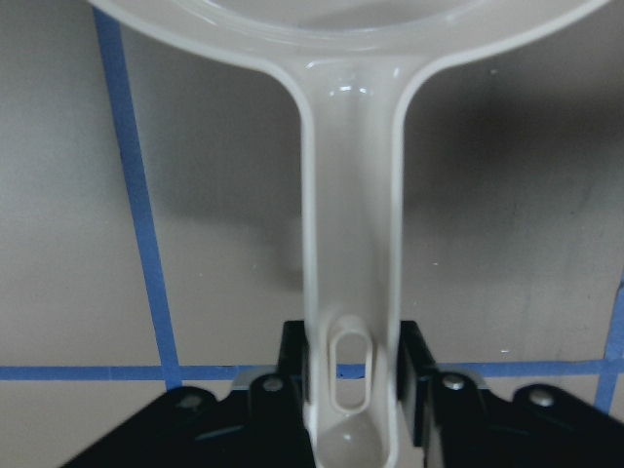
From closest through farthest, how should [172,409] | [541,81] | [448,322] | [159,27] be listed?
[172,409]
[159,27]
[541,81]
[448,322]

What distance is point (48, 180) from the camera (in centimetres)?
20.9

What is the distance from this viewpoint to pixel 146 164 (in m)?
0.205

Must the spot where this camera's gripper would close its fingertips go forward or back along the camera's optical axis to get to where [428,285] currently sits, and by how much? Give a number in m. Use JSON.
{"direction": "forward", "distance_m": 0.065}

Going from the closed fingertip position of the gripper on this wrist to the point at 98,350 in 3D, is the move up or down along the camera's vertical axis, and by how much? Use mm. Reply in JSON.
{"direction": "down", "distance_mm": 24}

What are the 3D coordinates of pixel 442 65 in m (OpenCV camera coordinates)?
(0.040, -0.055, 0.149)

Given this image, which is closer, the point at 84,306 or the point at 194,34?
the point at 194,34

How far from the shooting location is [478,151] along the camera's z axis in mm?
200

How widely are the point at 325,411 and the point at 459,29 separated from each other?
0.485 feet

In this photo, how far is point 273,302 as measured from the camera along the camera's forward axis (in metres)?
0.230

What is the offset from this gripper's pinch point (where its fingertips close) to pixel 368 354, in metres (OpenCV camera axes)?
(0.006, 0.005, 0.006)

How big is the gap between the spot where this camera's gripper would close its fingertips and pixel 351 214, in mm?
46

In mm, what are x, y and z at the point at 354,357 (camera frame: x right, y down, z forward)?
(18, 64, 235)

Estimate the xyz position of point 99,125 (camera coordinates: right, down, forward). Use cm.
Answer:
(-9.7, -4.7, 19.9)

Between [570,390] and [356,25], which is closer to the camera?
[356,25]

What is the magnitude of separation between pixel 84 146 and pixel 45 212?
3.9 cm

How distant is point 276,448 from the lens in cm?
8.0

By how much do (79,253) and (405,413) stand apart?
17.3cm

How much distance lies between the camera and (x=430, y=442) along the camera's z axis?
0.348 ft

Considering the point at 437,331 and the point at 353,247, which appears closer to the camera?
the point at 353,247

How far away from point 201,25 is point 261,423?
142mm

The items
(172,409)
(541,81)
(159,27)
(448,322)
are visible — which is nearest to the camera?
(172,409)

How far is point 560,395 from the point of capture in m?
0.104

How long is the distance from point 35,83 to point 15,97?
0.012 metres

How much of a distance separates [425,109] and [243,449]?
15.4cm

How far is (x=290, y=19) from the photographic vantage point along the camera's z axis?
0.175 metres

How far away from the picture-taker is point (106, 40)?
0.187 m
